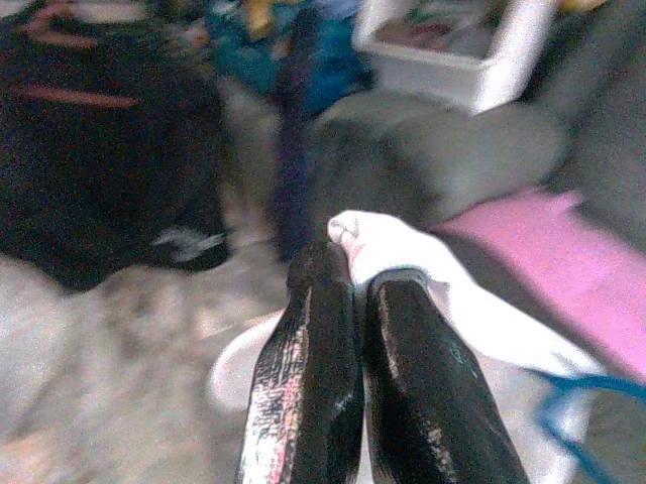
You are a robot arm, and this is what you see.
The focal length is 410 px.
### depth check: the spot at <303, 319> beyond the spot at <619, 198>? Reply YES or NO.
NO

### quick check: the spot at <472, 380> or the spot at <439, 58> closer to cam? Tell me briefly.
The spot at <472, 380>, I think.

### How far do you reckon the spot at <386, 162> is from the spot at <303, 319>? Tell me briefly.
Somewhere around 84.2 cm.

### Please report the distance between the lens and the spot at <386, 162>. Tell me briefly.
Its depth is about 87.9 cm.

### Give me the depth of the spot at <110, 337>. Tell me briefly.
Estimated at 93.2 cm.

